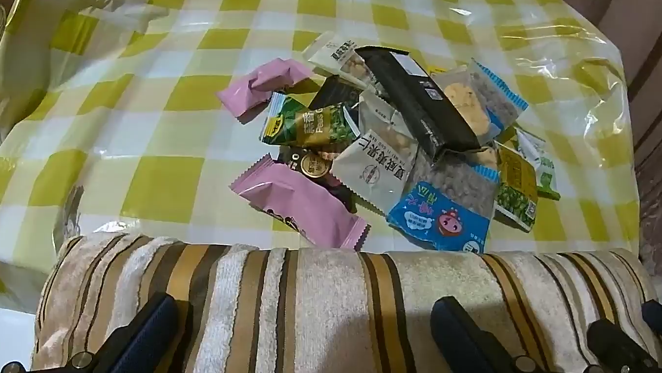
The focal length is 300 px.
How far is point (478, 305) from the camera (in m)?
0.111
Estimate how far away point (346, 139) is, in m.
0.196
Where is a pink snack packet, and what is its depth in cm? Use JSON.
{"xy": [275, 189], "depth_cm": 18.4}
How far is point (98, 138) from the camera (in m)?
0.221
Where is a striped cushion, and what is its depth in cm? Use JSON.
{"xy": [305, 370], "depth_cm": 9.2}
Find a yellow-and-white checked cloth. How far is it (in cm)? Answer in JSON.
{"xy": [129, 25], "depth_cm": 30.5}
